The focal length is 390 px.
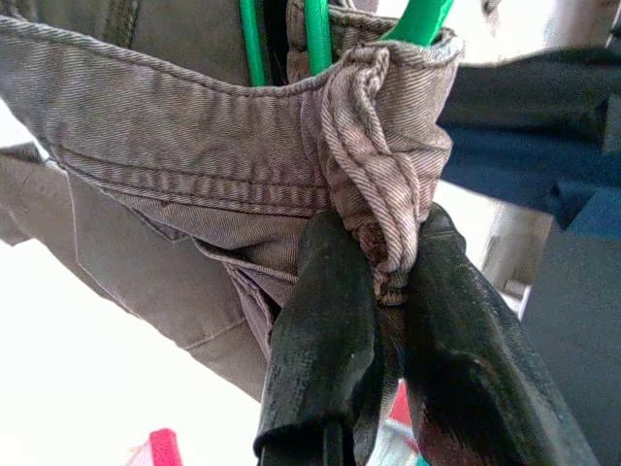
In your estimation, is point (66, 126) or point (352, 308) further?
point (66, 126)

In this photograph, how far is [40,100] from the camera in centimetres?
10.1

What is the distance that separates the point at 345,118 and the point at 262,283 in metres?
0.056

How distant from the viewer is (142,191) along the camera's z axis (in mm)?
107

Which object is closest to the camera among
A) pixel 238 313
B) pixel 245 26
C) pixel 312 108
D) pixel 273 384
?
pixel 273 384

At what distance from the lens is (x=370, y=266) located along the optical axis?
2.74 inches

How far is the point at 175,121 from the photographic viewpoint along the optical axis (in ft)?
0.330

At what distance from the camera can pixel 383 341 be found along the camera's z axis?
2.80 inches

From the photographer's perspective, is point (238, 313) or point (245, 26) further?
point (238, 313)

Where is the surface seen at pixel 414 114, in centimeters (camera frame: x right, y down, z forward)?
(1.9, -2.1, 7.3)

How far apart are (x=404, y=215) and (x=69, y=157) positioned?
3.68 inches

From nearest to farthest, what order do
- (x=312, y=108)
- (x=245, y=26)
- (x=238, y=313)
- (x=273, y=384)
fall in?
(x=273, y=384), (x=312, y=108), (x=245, y=26), (x=238, y=313)

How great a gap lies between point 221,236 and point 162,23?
0.069 metres

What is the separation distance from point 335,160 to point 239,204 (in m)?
0.037

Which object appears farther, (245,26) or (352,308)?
(245,26)

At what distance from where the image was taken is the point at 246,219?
0.103 meters

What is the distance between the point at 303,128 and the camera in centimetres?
9.1

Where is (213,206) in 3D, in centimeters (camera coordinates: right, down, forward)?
(-2.6, -0.6, 10.4)

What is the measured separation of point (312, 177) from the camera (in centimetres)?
9.5

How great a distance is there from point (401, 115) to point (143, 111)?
6.6 cm

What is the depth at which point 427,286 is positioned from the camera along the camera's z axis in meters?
0.064

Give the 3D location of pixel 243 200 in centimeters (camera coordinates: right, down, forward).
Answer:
(-1.8, -0.7, 10.2)

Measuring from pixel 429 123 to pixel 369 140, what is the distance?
1.4cm
